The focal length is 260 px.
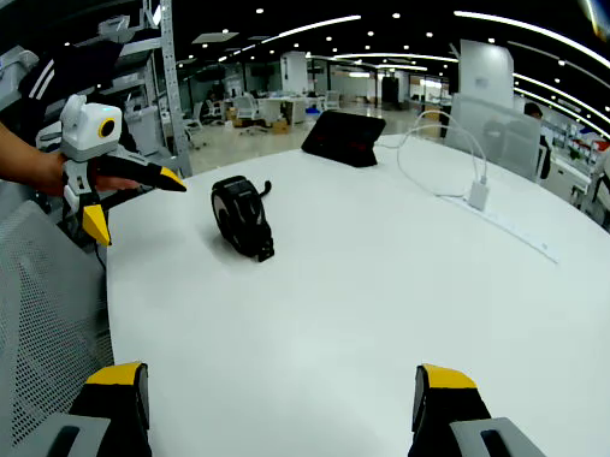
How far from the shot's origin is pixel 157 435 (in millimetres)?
114

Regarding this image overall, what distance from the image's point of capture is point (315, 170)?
552 millimetres

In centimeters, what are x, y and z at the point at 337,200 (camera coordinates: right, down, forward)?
(5.5, -4.7, 42.4)

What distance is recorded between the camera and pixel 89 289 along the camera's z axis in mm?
230

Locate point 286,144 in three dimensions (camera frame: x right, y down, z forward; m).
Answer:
(-0.241, -1.185, 3.468)

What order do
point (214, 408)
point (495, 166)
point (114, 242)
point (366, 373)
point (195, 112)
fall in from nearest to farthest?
point (214, 408), point (366, 373), point (114, 242), point (495, 166), point (195, 112)

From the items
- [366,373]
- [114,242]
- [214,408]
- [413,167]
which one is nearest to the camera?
[214,408]

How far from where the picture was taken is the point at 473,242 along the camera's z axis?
1.050 ft

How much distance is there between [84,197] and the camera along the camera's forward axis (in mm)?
198

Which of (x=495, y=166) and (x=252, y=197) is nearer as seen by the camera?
(x=252, y=197)

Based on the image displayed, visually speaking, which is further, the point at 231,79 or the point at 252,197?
the point at 231,79

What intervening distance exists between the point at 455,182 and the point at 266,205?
0.43 meters

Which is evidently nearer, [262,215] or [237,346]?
[237,346]

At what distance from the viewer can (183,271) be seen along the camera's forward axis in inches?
11.00

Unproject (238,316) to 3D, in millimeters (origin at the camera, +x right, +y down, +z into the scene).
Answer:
(-61, 83, 224)

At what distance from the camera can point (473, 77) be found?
3388 millimetres

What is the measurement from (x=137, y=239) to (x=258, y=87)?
592.8 centimetres

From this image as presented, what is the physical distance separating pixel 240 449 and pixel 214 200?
282 millimetres

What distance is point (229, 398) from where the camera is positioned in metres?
0.15

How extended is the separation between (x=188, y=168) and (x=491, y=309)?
1.13m

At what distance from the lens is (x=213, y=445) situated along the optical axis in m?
0.12

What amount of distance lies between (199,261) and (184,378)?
0.16 m

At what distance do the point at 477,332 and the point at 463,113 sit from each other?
1.15m
